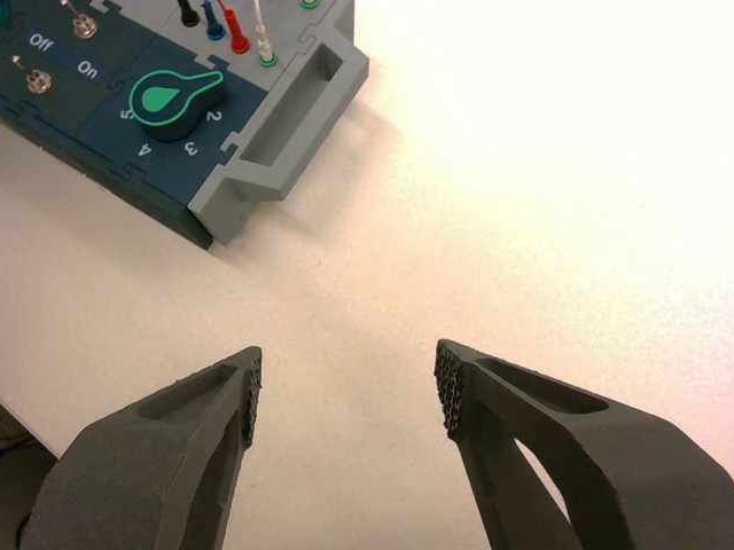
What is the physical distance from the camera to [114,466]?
0.223 ft

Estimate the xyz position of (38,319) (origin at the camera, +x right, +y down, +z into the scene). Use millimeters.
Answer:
(-268, 36, 371)

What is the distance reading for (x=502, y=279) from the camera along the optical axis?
39.6cm

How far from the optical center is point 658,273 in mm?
403

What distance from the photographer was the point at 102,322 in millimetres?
373

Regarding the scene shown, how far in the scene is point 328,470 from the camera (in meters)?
0.355

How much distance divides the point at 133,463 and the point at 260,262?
0.328 meters

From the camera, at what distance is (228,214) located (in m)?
0.356

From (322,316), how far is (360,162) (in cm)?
13.6

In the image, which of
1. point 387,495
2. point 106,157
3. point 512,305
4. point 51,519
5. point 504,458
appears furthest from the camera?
point 512,305

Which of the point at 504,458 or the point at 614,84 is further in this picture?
the point at 614,84

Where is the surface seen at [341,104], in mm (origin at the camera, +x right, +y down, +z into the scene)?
(-19, -118, 337)

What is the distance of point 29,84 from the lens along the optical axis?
326 millimetres

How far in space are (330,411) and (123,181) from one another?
221 mm

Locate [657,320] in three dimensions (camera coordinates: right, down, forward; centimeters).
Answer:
(22.0, 3.5, 39.4)

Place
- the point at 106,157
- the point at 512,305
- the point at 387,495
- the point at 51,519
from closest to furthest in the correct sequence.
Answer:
1. the point at 51,519
2. the point at 106,157
3. the point at 387,495
4. the point at 512,305

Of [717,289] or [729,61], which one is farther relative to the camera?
[729,61]

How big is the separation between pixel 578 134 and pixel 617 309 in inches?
5.92

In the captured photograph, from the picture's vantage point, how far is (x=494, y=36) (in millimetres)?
450

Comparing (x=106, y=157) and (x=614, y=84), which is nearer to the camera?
(x=106, y=157)

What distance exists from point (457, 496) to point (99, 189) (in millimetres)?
379

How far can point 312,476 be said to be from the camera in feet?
1.161

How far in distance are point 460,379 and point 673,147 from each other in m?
0.403
